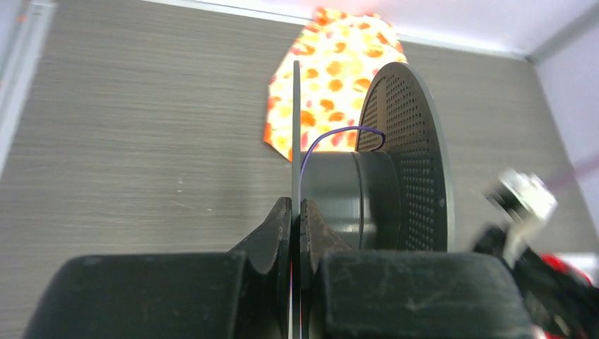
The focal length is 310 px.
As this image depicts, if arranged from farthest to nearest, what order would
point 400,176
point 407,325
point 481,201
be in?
point 481,201 → point 400,176 → point 407,325

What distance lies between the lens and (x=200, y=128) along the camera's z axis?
1.733ft

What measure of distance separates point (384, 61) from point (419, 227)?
1.795 feet

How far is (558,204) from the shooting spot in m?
0.659

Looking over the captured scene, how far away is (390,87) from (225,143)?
387 mm

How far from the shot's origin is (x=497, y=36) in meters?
0.769

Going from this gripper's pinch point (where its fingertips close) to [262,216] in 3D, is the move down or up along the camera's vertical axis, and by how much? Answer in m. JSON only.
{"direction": "down", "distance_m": 0.056}

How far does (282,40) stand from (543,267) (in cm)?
57.3

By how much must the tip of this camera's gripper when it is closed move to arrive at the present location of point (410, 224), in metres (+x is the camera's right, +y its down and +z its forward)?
(0.060, 0.009, 0.008)

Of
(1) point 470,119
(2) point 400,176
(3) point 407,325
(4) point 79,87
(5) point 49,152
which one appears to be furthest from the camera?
(1) point 470,119

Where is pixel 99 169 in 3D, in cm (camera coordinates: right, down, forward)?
(-30.7, -0.4, 46.7)

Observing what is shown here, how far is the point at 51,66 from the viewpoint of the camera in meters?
0.506

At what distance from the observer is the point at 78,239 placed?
42.7 cm

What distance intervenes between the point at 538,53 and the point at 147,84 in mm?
967

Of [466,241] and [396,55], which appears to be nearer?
[466,241]

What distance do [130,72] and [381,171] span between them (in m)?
0.526

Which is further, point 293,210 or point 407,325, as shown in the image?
point 293,210

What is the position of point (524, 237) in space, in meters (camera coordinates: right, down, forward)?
(0.208, 0.061, 0.278)

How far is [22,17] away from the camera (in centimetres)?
53.8

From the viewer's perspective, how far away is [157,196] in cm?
47.2

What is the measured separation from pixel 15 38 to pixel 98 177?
30.0 cm

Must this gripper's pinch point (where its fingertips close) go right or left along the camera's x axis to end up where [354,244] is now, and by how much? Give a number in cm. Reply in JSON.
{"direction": "right", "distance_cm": 3.4}

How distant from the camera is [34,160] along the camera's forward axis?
1.477 feet

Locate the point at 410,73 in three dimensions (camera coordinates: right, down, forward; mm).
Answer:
(60, -53, 163)

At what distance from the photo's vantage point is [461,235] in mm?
575

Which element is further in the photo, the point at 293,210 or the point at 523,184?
the point at 523,184

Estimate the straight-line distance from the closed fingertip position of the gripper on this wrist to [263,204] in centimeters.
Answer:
36.4
